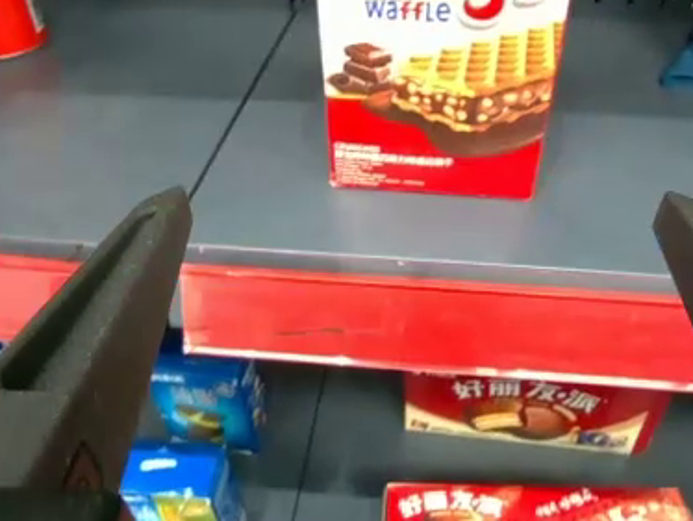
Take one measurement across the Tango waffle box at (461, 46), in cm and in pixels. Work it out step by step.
Actual size ≈ 10.8 cm
Endpoints: (321, 46), (562, 46)
Size in pixels = 562 - 321 = 241 px
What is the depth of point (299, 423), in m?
0.670
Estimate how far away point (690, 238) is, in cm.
11.1
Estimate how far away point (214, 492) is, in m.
0.493
